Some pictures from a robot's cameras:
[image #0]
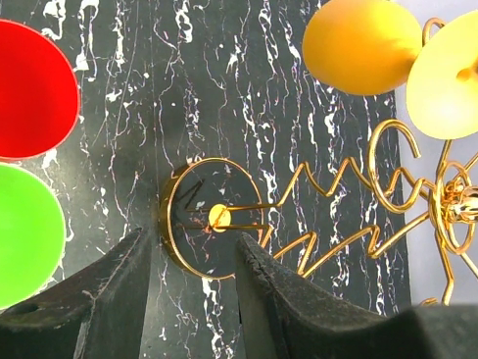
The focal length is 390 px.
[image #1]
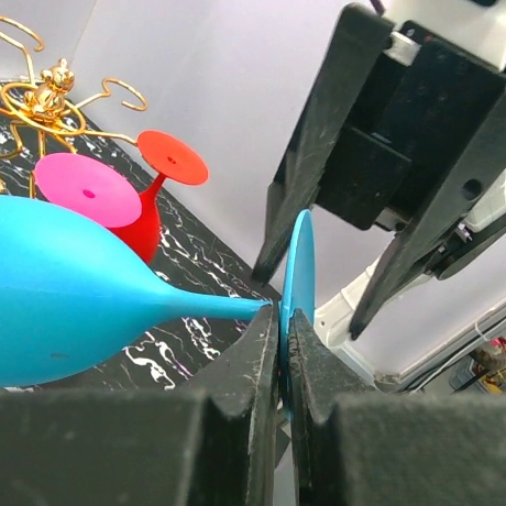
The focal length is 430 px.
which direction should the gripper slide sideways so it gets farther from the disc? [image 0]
Left.
